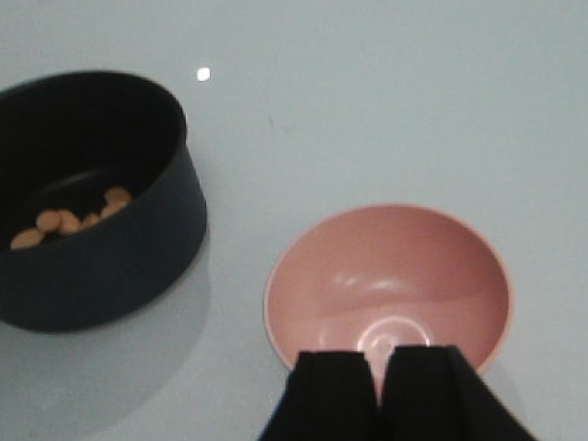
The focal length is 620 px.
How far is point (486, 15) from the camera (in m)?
0.668
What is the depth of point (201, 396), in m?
0.373
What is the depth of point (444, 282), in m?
0.394
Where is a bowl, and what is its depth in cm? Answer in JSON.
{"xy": [383, 277], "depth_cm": 40.4}
